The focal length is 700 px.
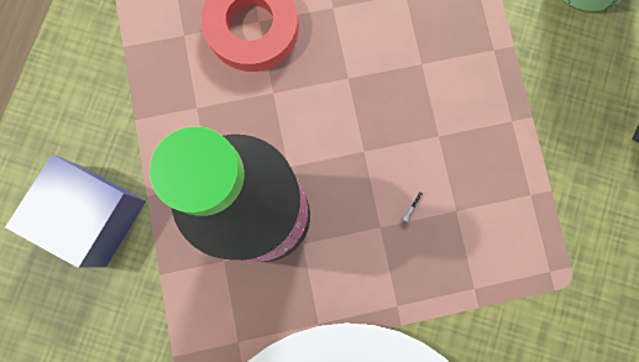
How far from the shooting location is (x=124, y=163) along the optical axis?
48.3 centimetres

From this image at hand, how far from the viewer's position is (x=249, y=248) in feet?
1.070

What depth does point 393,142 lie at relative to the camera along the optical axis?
479 millimetres

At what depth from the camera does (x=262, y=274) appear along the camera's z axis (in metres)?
0.471

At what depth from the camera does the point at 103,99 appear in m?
0.489

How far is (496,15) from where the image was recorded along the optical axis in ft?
1.599

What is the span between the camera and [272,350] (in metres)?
0.450

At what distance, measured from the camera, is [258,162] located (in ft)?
1.012

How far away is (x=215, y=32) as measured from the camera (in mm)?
472
